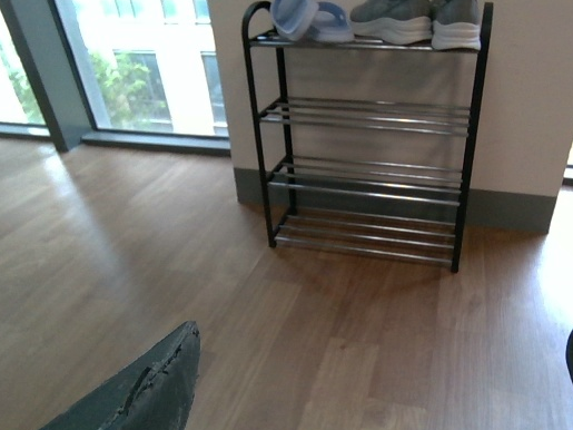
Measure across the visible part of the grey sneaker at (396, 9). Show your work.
Physical size ≈ 15.3 cm
Opposite edges: (351, 12), (429, 7)
Size in pixels = √((429 − 351)² + (12 − 7)²) = 78 px
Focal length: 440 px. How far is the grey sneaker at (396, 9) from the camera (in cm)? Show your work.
Distance from the camera = focal length × physical size ÷ size in pixels = 440 × 15.3 ÷ 78 = 86.3 cm
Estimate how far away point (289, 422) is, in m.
0.789
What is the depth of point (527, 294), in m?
1.041
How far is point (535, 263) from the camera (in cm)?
113.9
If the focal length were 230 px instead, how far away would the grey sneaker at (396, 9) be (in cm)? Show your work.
Distance from the camera = focal length × physical size ÷ size in pixels = 230 × 15.3 ÷ 78 = 45.1 cm
